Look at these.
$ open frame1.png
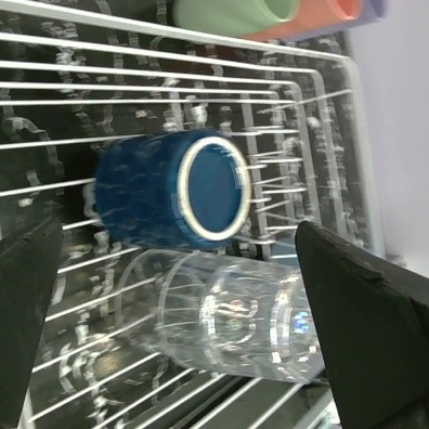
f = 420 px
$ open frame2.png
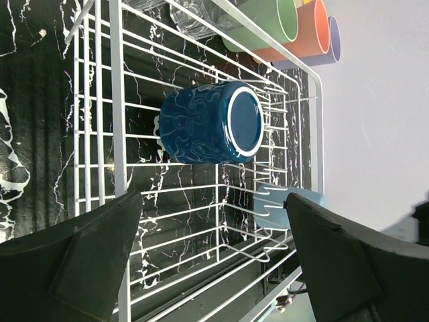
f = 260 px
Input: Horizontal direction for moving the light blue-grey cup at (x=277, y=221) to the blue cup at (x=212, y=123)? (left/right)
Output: Left.
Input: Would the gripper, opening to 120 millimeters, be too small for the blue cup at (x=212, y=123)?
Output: No.
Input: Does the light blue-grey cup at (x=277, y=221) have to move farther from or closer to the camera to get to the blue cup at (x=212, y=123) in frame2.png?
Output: Closer.
